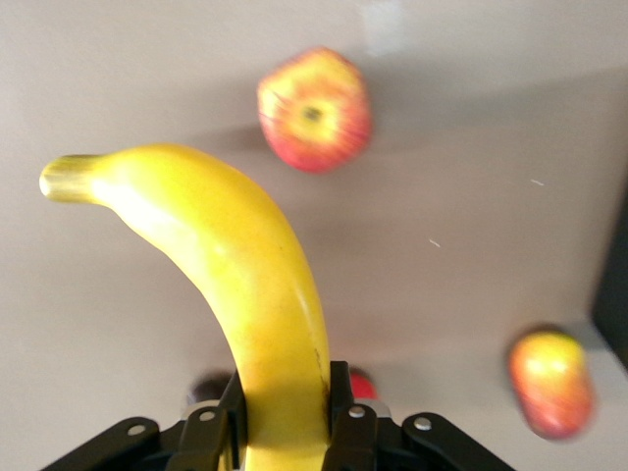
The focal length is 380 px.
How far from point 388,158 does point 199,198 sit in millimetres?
192

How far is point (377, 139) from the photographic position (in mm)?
279

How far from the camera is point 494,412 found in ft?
1.347

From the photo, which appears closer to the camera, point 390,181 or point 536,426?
point 390,181

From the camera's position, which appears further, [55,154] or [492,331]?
[492,331]

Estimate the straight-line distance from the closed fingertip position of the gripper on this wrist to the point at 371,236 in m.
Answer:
0.175

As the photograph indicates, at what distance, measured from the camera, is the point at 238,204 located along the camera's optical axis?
126mm

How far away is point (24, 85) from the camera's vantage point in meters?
0.271

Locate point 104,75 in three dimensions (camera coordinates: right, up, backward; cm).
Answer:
(-15.0, 11.6, -26.5)

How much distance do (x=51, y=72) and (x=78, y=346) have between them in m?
0.273

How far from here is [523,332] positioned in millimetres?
356

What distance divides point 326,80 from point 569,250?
0.816 ft

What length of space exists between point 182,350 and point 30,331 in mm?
157

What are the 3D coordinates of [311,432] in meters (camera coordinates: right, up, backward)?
(-0.002, -0.067, -0.133)

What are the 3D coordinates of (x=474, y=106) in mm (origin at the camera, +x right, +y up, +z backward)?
(110, 93, -265)

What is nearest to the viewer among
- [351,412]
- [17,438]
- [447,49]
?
[351,412]

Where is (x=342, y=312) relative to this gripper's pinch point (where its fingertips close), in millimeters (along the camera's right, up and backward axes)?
(34, -6, -192)

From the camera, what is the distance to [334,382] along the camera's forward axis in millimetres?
140

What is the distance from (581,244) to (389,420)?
0.912 ft

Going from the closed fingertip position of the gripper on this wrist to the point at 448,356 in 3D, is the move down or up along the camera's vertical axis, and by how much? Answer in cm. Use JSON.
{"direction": "down", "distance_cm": 5.4}

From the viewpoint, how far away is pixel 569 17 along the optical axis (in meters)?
0.237

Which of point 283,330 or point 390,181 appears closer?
point 283,330

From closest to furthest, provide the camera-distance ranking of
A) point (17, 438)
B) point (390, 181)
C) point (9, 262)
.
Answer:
point (390, 181)
point (9, 262)
point (17, 438)

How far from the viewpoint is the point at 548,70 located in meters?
0.251

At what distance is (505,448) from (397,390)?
16.4 centimetres

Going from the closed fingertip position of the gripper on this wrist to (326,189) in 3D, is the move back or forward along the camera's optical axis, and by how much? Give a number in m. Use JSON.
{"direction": "forward", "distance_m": 0.136}

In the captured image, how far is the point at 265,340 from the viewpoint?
125 millimetres
